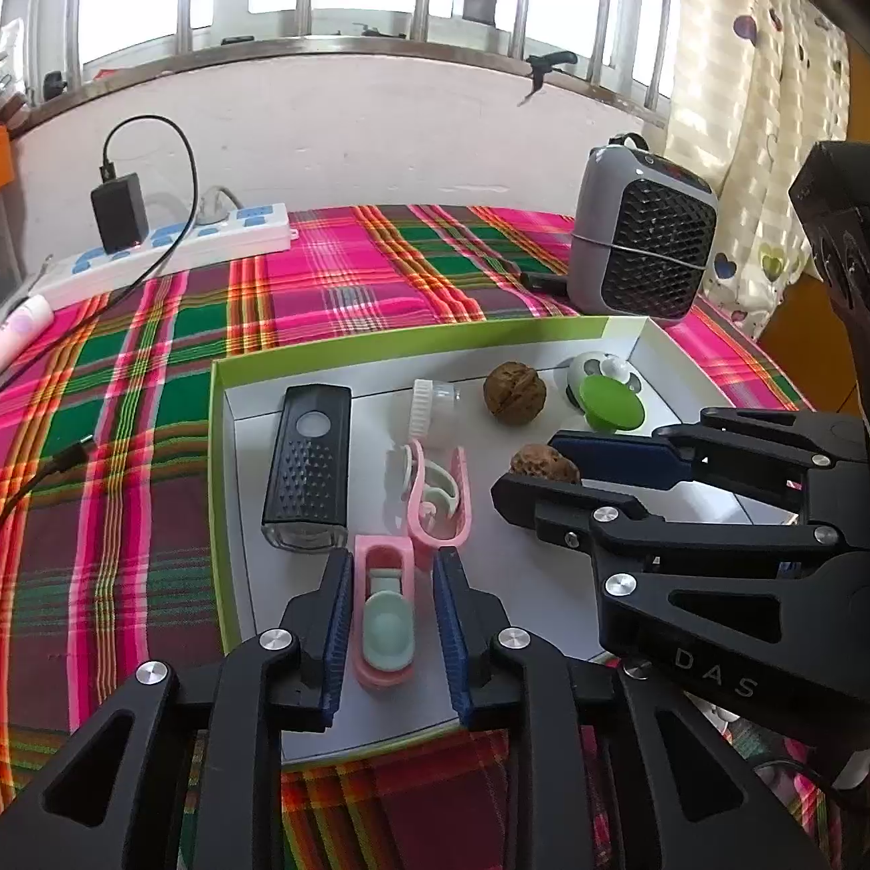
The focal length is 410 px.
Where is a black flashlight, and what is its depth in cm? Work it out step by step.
Location: (308, 468)
Opposite edges: (270, 467), (348, 470)
Size in the image = √((348 − 270)² + (470 − 467)²) = 78 px
Actual size ≈ 2.7 cm
Distance = focal length × actual size ÷ size in the image = 410 × 2.7 ÷ 78 = 14.2 cm
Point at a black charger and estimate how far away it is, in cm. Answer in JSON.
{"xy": [119, 213], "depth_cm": 24.7}
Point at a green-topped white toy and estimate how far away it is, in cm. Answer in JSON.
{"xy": [603, 395], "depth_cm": 16.0}
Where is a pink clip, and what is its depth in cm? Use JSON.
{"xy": [439, 495], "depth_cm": 14.2}
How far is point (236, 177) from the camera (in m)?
0.381
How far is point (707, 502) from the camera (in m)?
0.163
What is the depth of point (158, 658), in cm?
11.1
